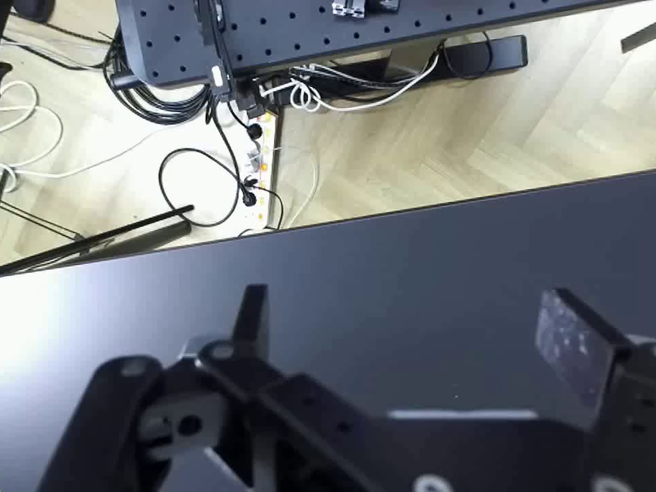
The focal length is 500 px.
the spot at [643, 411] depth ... 0.091 m
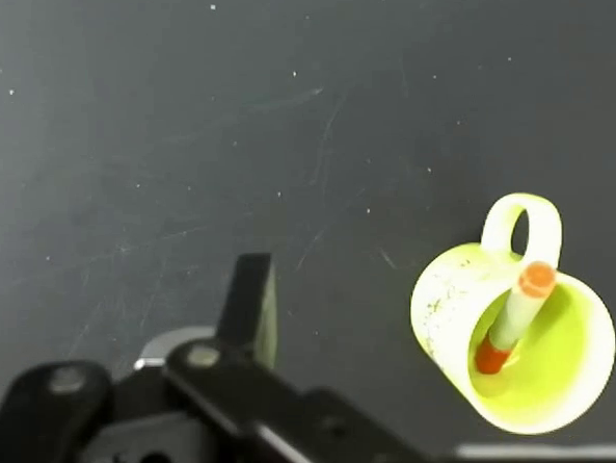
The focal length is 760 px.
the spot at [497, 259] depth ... 0.438 m
